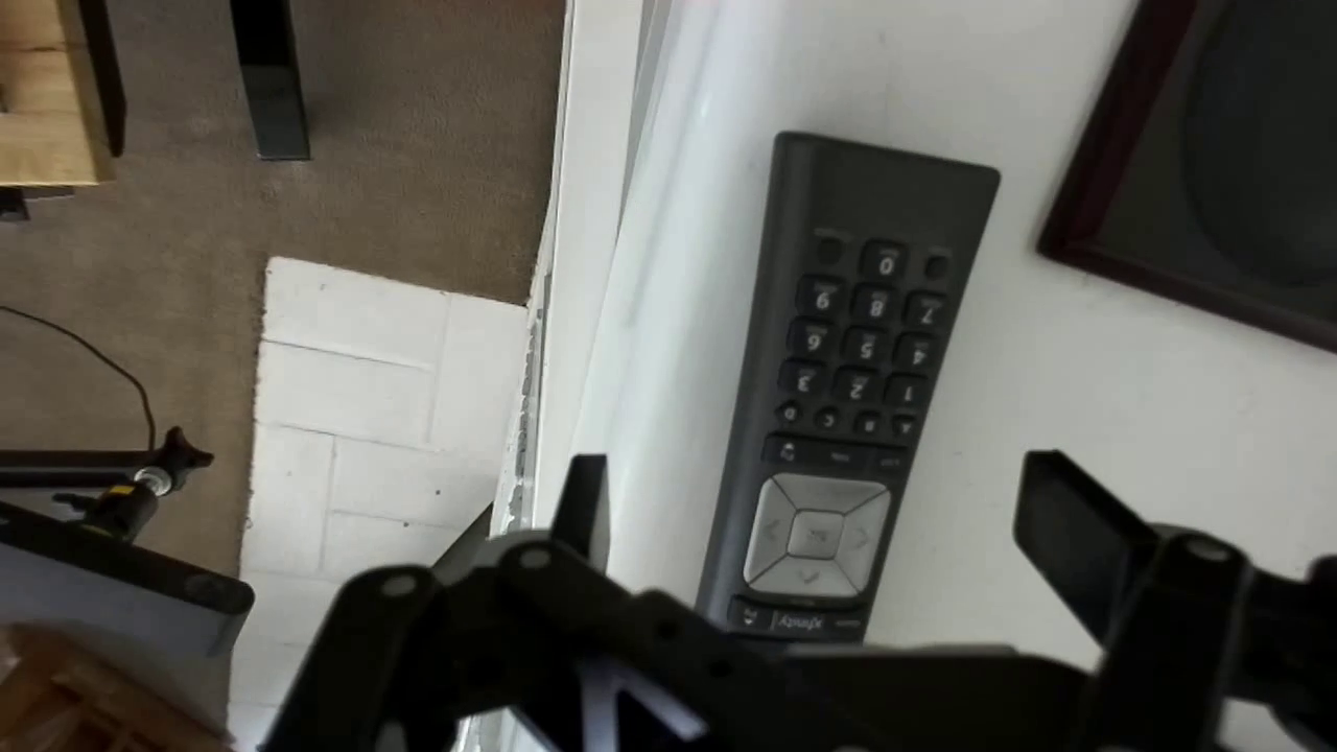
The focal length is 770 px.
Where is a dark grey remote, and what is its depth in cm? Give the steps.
Location: (874, 210)
Endpoints: (741, 378), (925, 411)
Apparent span = √((925 − 741)² + (411 − 378)²) = 187 px
Actual span ≈ 4.5 cm
Distance from the camera = focal length × actual span / apparent span = 770 × 4.5 / 187 = 18.5 cm
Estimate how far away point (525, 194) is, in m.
1.385
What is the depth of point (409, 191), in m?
1.348
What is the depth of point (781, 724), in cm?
7.4
